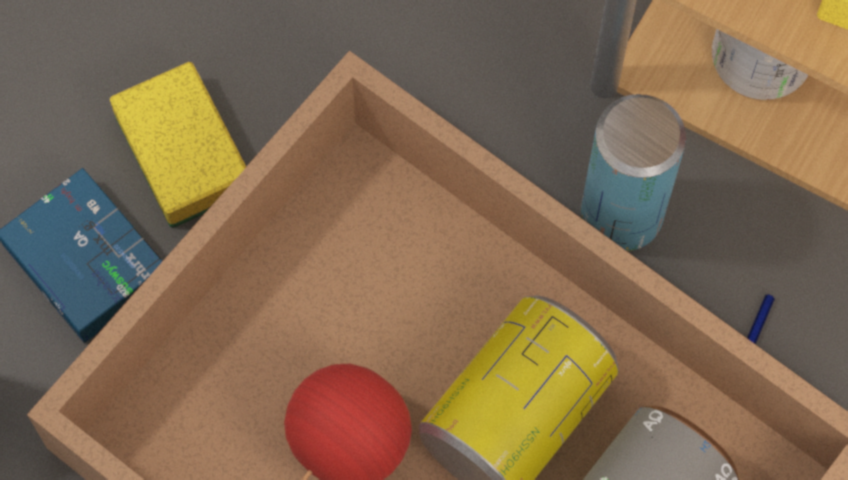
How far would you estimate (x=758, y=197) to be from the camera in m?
1.438

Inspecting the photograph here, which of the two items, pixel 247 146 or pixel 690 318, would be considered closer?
pixel 690 318

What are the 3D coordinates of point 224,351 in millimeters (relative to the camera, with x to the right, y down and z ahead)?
(-125, 70, 1397)

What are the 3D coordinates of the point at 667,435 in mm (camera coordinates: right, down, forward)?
(142, 114, 1304)

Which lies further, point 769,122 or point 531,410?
point 769,122

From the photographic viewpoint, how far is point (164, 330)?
4.541ft

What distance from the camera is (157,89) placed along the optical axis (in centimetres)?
143.1

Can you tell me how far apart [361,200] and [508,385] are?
186mm

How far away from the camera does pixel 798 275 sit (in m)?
1.420

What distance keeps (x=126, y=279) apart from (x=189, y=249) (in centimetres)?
6.7

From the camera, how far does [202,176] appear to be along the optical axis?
141.0 centimetres

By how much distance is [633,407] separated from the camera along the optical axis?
138.5 centimetres

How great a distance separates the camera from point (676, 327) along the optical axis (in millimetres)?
1351

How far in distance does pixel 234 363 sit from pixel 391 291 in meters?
0.109

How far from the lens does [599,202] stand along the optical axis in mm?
1365

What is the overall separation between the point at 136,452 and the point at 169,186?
6.64 inches

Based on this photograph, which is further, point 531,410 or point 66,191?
point 66,191
